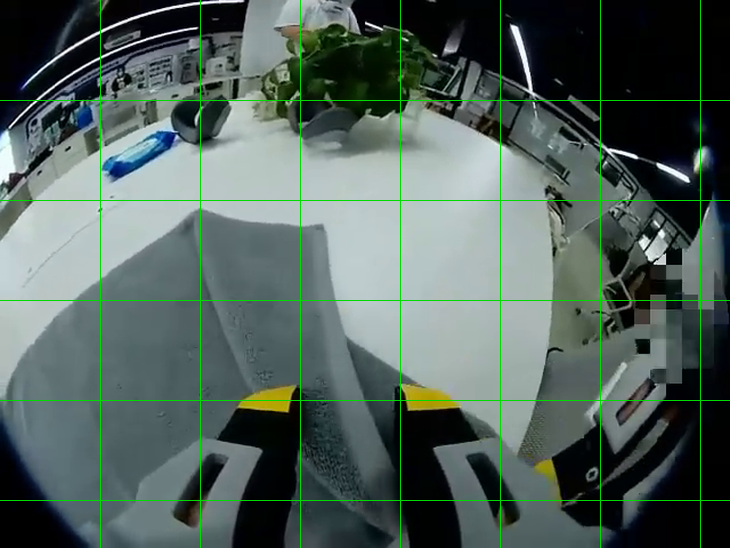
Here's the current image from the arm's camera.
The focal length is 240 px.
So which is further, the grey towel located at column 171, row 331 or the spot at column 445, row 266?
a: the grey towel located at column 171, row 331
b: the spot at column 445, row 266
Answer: b
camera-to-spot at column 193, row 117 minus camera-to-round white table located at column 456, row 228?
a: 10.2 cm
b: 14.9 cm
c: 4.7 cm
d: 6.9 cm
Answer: d
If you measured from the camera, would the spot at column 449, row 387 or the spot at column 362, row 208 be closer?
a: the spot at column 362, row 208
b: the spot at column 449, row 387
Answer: b
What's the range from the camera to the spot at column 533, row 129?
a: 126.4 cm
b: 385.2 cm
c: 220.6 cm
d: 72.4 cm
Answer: b
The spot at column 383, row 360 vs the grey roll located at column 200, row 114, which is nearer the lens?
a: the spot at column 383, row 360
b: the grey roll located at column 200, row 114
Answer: a
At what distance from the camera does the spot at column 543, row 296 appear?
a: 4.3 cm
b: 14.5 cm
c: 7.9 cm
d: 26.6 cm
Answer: d
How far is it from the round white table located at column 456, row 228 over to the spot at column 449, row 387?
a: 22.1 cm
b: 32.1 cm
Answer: a
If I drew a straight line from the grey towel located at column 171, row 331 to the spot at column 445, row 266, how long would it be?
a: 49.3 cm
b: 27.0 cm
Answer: b
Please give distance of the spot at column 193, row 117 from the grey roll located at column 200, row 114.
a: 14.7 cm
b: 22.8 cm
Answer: a
